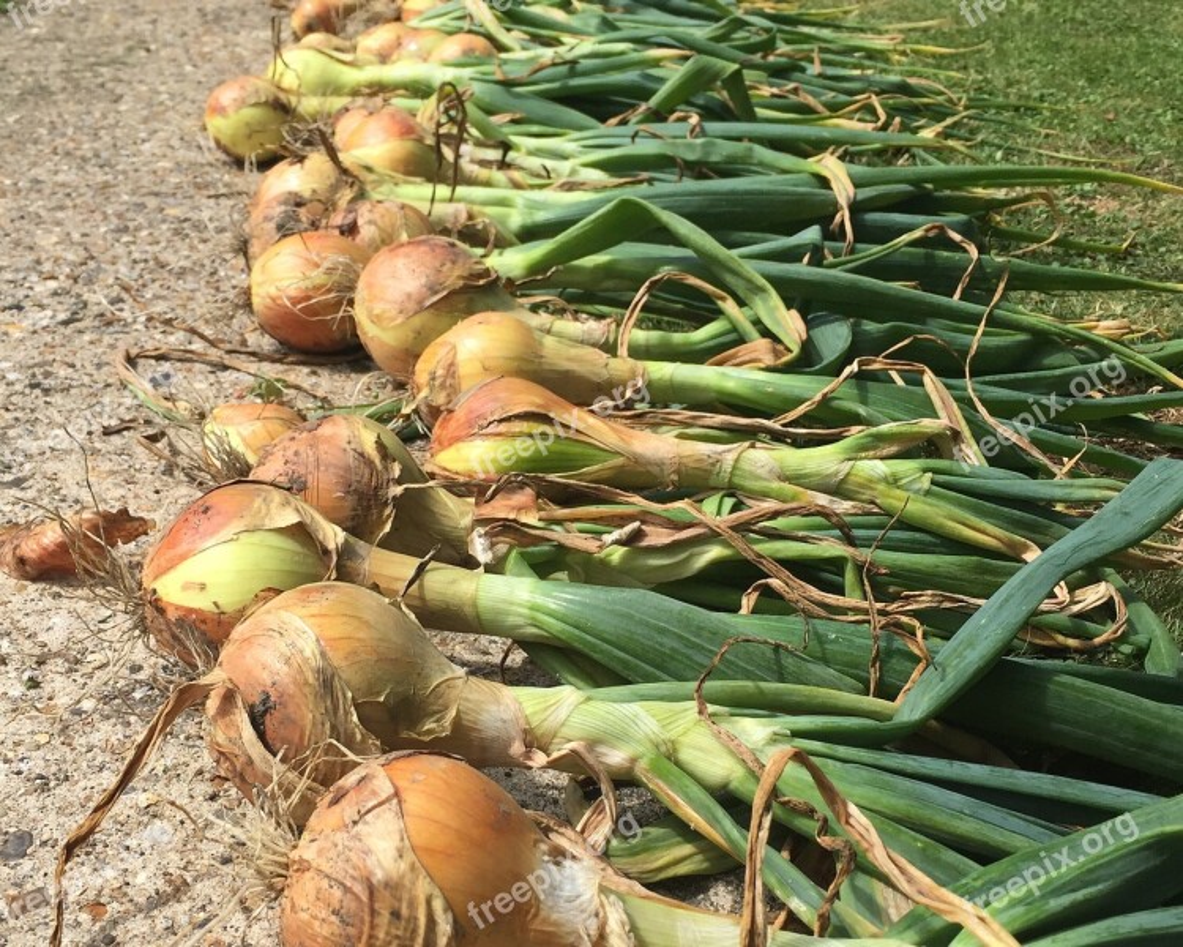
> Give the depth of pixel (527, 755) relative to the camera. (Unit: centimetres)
72.1 cm
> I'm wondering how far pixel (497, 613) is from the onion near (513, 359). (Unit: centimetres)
18.4 cm
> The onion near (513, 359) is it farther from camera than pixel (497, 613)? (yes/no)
yes
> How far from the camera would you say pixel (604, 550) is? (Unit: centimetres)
80.0 cm
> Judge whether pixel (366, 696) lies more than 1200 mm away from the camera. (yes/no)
no
